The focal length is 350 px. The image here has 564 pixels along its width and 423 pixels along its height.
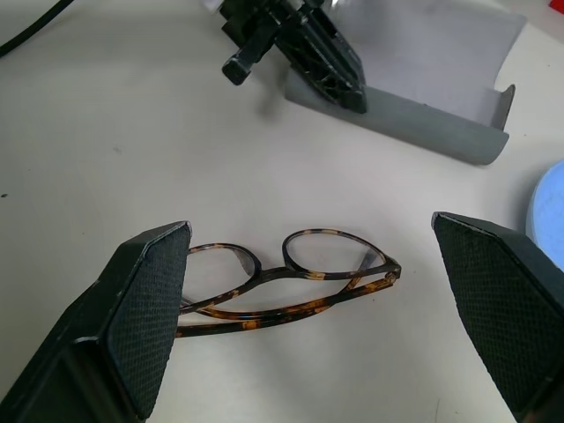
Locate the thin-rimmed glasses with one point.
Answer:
(300, 273)

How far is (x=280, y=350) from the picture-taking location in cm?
15.7

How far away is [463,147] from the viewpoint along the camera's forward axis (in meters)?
0.227

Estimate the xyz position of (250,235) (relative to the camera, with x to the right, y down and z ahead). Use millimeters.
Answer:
(-15, 13, 187)

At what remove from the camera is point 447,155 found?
0.241 meters

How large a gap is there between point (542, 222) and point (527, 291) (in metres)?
0.180

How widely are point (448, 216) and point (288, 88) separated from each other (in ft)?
0.583

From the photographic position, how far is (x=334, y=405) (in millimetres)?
147

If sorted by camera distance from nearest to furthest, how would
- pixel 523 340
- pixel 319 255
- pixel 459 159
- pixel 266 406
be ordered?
1. pixel 523 340
2. pixel 266 406
3. pixel 319 255
4. pixel 459 159

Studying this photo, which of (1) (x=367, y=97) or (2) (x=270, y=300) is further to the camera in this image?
(1) (x=367, y=97)

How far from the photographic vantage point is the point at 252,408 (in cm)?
14.2

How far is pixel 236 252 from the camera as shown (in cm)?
18.0

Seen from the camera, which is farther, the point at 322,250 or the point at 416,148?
the point at 416,148

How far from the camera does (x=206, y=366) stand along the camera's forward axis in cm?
14.9

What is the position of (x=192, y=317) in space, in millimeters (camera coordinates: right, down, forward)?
(-39, 49, 159)

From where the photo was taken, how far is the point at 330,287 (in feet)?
0.582

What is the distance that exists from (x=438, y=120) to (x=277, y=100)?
10.8 centimetres

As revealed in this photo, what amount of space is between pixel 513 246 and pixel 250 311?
11.9 centimetres
